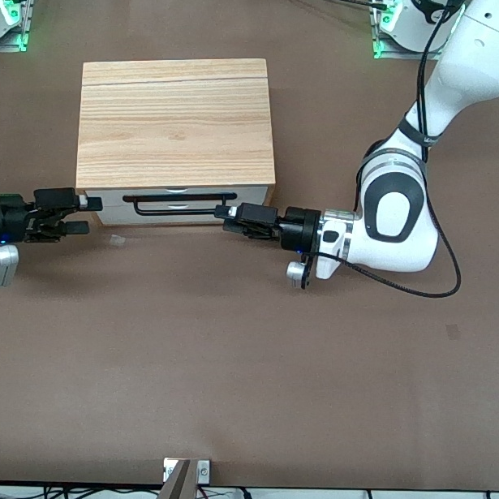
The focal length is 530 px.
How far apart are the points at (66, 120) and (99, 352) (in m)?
0.530
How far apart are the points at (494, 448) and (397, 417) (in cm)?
18.0
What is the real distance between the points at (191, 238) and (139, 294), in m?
0.159
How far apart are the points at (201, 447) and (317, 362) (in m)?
0.273
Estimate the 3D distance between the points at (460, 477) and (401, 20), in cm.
97.1
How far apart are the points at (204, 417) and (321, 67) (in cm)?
82.8
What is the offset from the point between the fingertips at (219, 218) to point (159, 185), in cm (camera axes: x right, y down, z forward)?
-10.5, -5.8, 0.2
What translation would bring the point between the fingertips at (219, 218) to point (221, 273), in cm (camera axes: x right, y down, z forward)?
1.1, 10.8, 16.4
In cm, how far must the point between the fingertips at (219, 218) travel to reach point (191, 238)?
20.0
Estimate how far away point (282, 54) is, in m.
1.261
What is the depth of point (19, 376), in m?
1.024
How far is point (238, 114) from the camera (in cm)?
96.4
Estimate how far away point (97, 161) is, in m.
0.933
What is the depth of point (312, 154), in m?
1.180
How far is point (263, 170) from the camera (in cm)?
92.6
